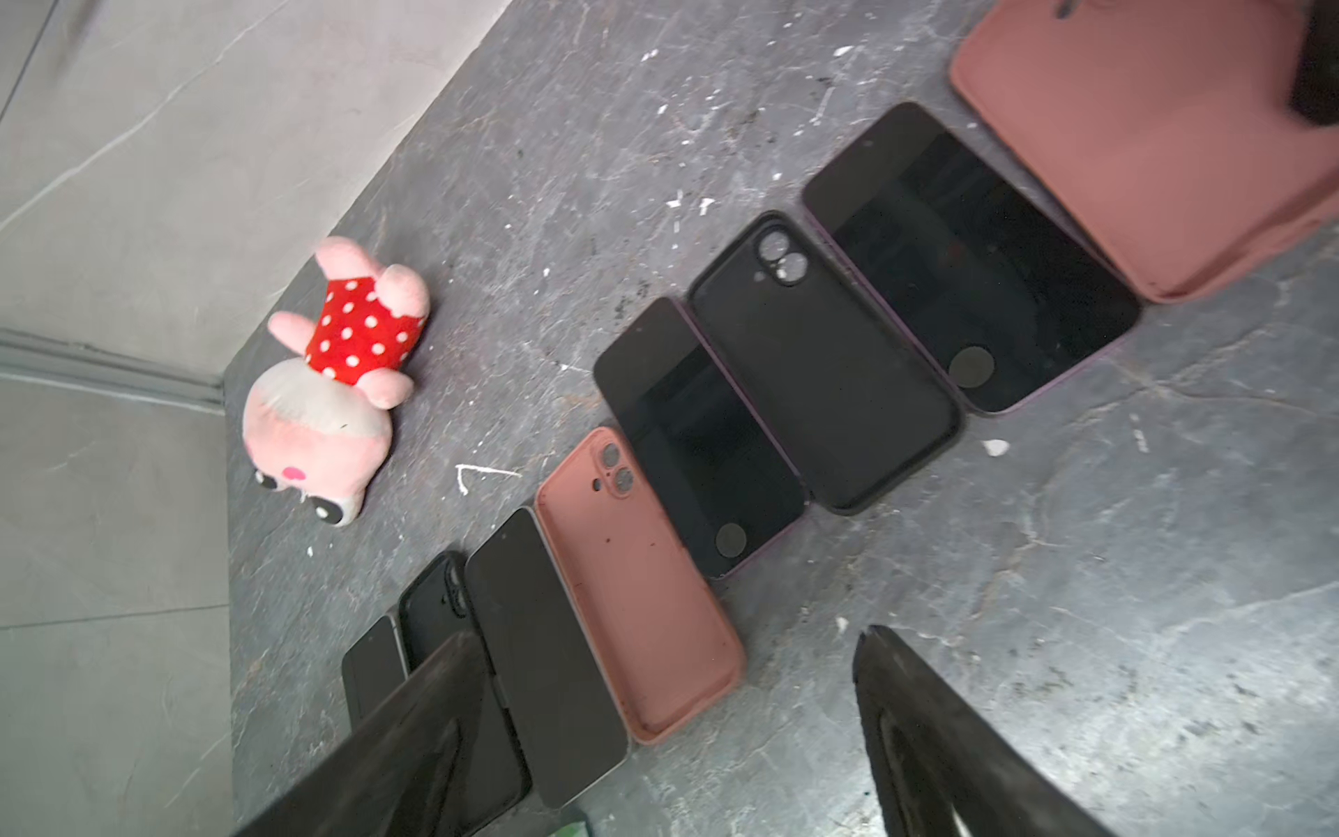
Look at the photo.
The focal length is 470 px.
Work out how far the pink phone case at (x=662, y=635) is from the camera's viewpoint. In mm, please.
251 mm.

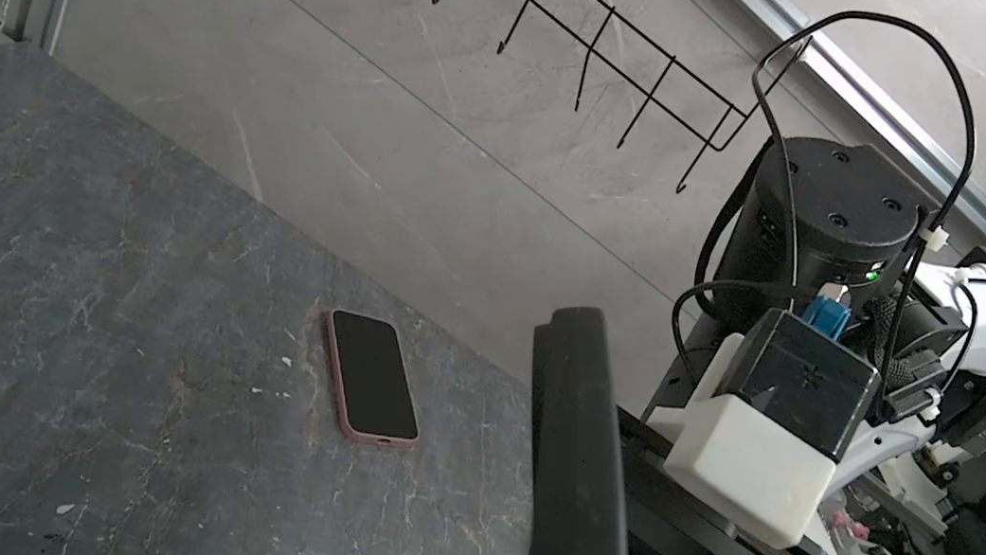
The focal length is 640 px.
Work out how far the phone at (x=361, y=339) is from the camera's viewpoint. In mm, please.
642 mm.

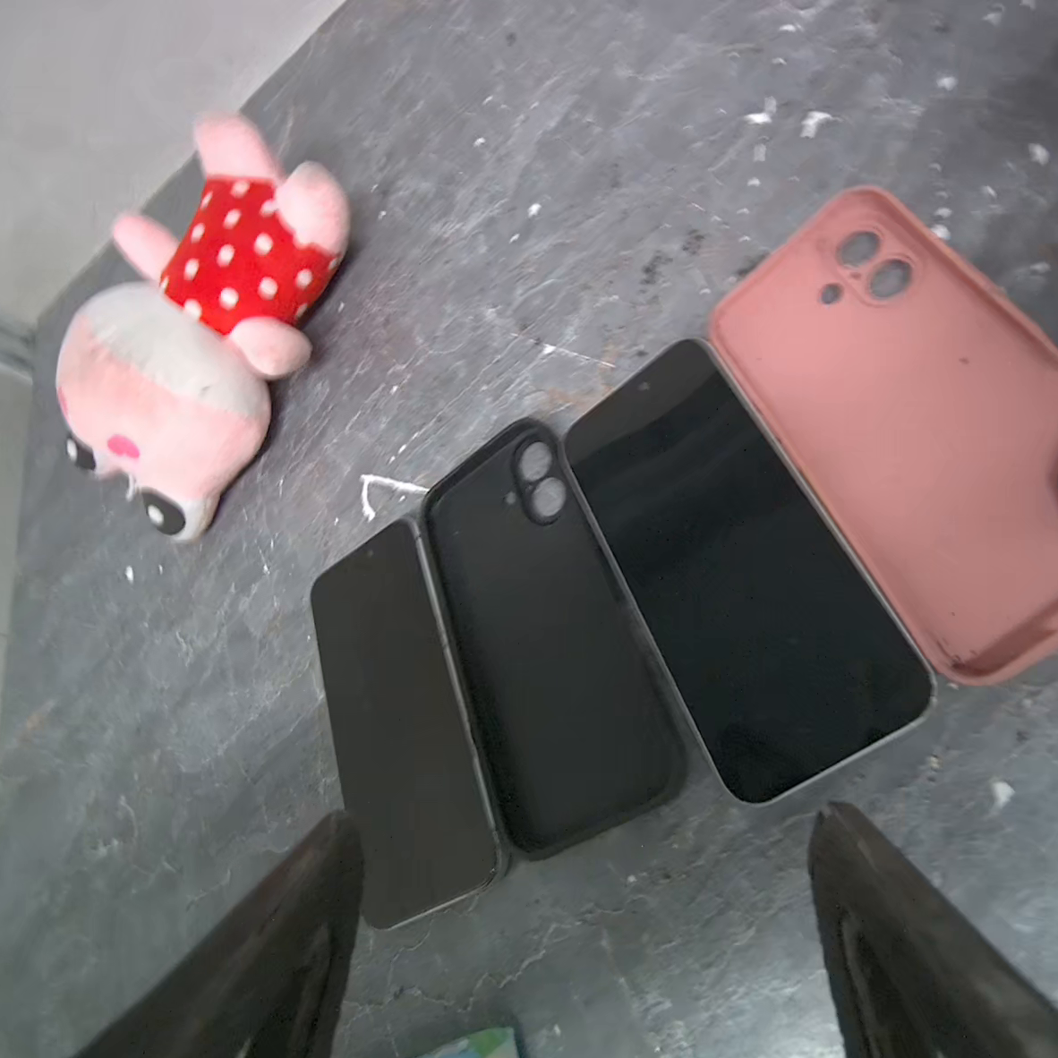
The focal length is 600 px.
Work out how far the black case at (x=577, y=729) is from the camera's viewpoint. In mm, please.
220 mm.

